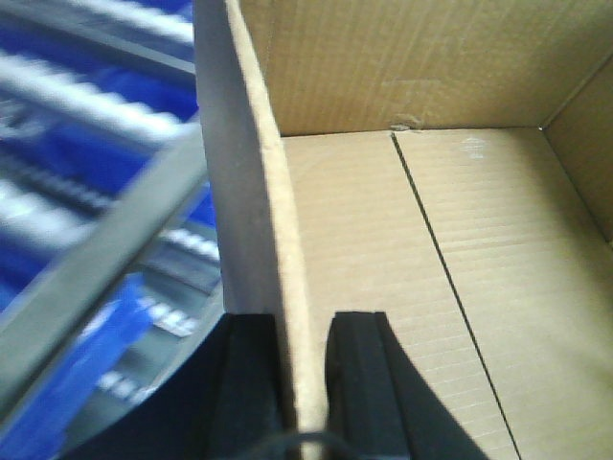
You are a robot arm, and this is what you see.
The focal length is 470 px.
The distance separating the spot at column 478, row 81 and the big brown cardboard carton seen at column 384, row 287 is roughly 16.3 centimetres.
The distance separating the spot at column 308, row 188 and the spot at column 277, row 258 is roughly 24.5 centimetres.
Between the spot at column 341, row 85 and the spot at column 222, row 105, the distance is 17.0 centimetres.
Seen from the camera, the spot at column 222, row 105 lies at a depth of 16.1 centimetres.
